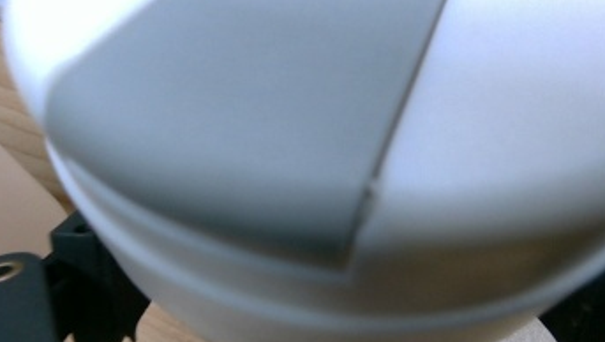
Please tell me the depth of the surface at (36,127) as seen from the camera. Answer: I'd say 18.5 cm.
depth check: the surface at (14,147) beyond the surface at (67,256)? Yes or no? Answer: yes
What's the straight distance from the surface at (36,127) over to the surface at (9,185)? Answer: Looks like 8.9 cm.
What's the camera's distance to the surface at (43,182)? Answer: I'd estimate 16.5 cm.
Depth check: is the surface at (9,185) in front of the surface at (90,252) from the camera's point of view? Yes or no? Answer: no
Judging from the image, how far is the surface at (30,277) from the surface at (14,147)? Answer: It's about 15.2 cm.
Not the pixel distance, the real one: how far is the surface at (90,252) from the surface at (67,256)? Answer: I get 0.4 cm.
